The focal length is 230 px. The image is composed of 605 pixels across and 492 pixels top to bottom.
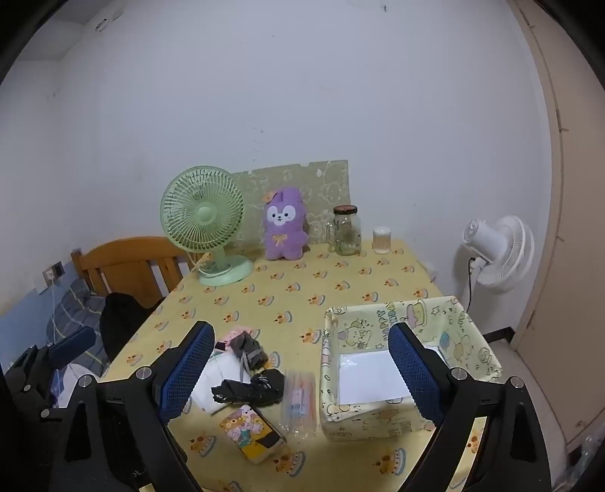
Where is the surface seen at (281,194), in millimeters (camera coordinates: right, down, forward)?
(-61, -213, 727)

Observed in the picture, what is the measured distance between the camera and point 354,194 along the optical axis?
2.435ft

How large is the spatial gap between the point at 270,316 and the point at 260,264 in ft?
0.906

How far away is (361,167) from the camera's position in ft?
2.301

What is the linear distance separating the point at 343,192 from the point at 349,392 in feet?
2.038

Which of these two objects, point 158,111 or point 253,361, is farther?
point 158,111

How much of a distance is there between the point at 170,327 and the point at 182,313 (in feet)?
0.188

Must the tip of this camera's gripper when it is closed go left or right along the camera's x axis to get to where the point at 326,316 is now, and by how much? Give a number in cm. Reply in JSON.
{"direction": "right", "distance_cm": 3.2}

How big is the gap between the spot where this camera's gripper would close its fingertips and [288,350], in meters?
0.280

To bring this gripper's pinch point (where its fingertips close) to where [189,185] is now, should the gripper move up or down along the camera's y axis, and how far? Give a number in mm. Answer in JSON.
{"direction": "up", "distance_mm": 211}

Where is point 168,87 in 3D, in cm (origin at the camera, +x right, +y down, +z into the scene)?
(-49.7, -64.9, 58.3)

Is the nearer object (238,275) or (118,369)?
(118,369)

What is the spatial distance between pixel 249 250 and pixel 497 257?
2.897ft

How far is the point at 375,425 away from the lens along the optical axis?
0.186 metres

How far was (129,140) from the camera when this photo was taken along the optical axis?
667mm

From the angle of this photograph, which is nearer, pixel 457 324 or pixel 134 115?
pixel 457 324

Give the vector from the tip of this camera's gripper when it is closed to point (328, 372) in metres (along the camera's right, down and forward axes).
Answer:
(0.027, 0.076, 0.088)

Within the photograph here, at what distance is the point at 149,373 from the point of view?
6.3 cm

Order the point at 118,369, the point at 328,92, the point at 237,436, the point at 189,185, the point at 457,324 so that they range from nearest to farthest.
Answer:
the point at 237,436, the point at 457,324, the point at 118,369, the point at 189,185, the point at 328,92

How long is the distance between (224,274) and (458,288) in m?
0.951

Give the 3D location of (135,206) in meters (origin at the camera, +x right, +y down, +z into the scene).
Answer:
(-0.701, -0.232, 0.786)

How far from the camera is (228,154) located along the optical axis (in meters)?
0.705

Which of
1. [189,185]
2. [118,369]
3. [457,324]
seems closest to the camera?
[457,324]

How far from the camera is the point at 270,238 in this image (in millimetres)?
713

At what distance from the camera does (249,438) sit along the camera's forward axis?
0.209 meters

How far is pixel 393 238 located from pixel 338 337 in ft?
1.902

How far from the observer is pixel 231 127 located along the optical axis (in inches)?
26.13
